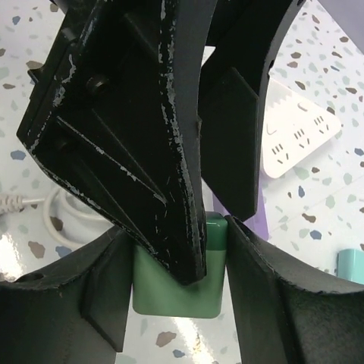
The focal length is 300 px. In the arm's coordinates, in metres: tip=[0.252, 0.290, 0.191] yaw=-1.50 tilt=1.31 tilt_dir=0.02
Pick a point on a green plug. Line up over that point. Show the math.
Green plug: at (176, 292)
Where the gripper would land: (179, 222)
Error right in the image ≈ -0.002 m
Error up in the image ≈ -0.034 m
Image right, in the arm's axes = (cos(yaw), sin(yaw)) = (cos(-1.50), sin(-1.50)) = (0.071, -0.997)
Image up, in the arm's axes = (-sin(yaw), cos(yaw)) = (0.997, 0.071)
Move = error right * image right + error up * image up = -0.002 * (0.071, -0.997) + (-0.034) * (0.997, 0.071) = (-0.034, 0.000) m
New position = tip + move = (0.252, 0.290) + (-0.034, 0.000) = (0.218, 0.290) m
Length of the move = sqrt((-0.034)^2 + 0.000^2) = 0.034 m
Lined up before moving (within 0.02 m)? 0.034 >= 0.02, so no
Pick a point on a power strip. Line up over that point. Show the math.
Power strip: at (294, 129)
Where the gripper would land: (179, 222)
Error right in the image ≈ 0.170 m
Error up in the image ≈ 0.174 m
Image right, in the arm's axes = (cos(yaw), sin(yaw)) = (cos(-1.50), sin(-1.50)) = (0.071, -0.997)
Image up, in the arm's axes = (-sin(yaw), cos(yaw)) = (0.997, 0.071)
Move = error right * image right + error up * image up = 0.170 * (0.071, -0.997) + 0.174 * (0.997, 0.071) = (0.186, -0.157) m
New position = tip + move = (0.252, 0.290) + (0.186, -0.157) = (0.438, 0.133) m
Length of the move = sqrt(0.186^2 + (-0.157)^2) = 0.243 m
Lined up before moving (within 0.02 m)? 0.243 >= 0.02, so no
